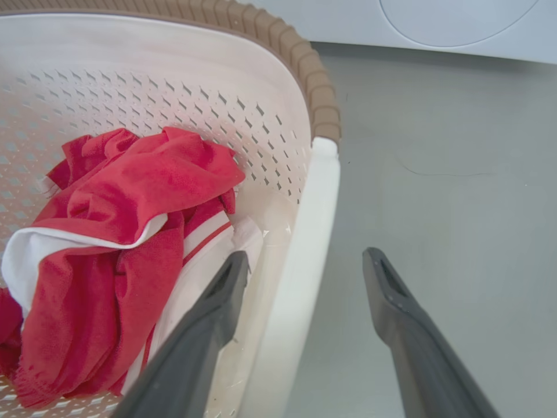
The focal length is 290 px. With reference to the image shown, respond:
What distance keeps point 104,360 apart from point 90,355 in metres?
0.011

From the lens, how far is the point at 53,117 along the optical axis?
23.4cm

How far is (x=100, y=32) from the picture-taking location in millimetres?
180

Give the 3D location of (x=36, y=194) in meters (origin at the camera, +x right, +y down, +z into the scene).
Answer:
(-0.196, -0.012, 0.243)

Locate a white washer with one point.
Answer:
(451,23)

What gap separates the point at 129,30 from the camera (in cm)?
17.2

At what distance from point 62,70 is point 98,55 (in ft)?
0.119

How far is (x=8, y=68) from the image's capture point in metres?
0.202

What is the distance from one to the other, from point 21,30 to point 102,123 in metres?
0.070

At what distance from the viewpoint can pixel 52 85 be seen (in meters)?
0.217

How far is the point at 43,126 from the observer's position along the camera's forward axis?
0.235 metres

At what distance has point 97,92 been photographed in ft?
0.717

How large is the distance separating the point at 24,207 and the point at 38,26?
134 millimetres

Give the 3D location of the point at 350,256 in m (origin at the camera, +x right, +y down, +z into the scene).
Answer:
(0.059, 0.039, 0.229)

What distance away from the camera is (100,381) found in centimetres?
17.7
